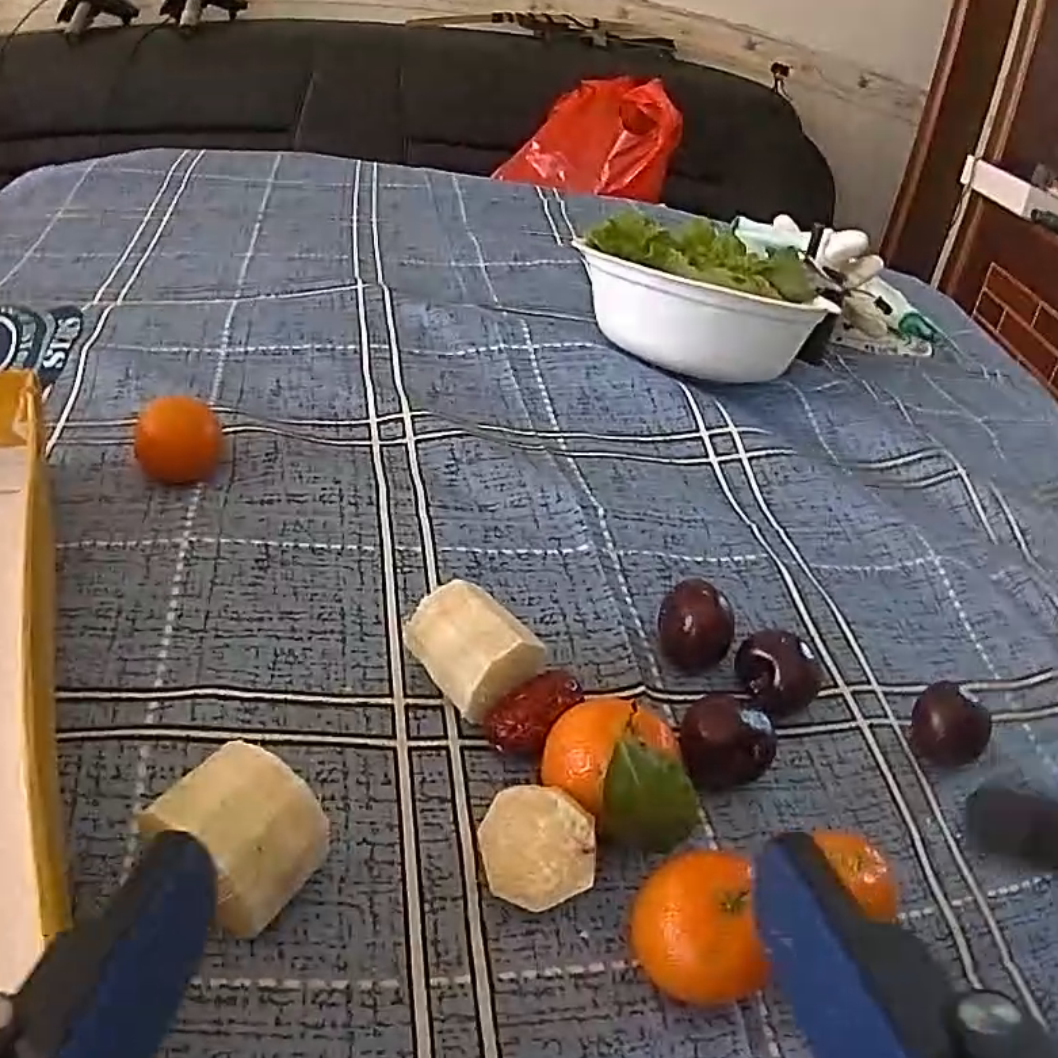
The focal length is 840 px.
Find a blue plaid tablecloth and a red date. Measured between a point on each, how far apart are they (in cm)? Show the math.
Blue plaid tablecloth: pixel (626, 505), depth ≈ 33.0 cm
Red date: pixel (534, 711), depth ≈ 22.5 cm
Difference across the image ≈ 8.2 cm
Depth difference = 33.0 - 22.5 = 10.5 cm
Distance = √(difference across the image² + depth difference²) = √(8.2² + 10.5²) = 13.3 cm
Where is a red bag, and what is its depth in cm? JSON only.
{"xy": [606, 136], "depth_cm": 101.5}
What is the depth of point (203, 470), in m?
0.302
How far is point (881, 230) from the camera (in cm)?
169.8
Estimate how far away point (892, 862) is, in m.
0.220
